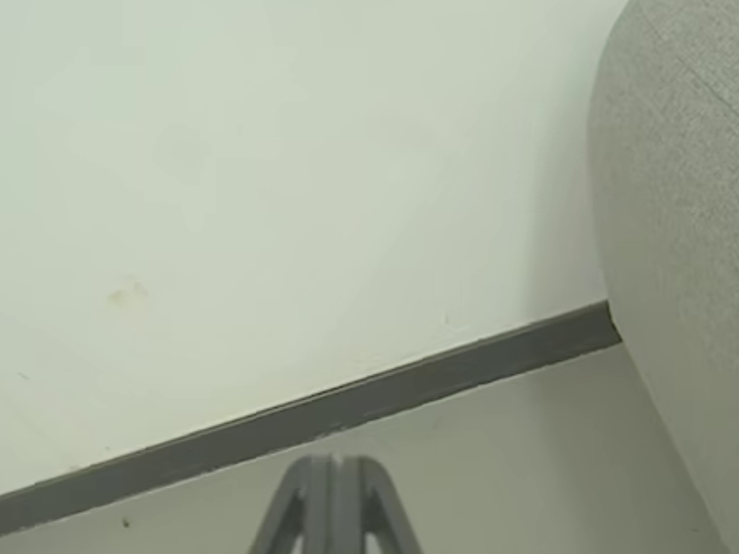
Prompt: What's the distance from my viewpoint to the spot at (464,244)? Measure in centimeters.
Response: 66.8

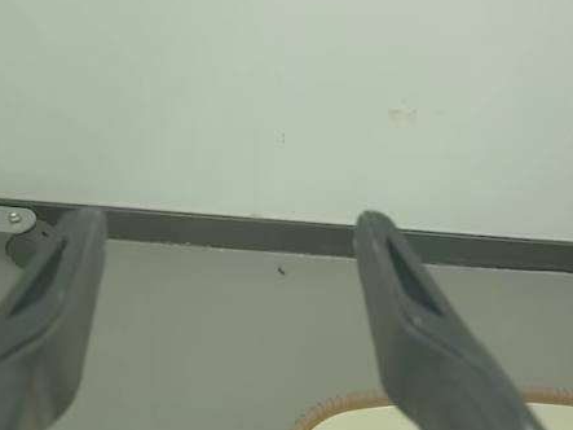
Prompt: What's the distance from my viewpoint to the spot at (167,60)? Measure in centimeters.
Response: 64.5

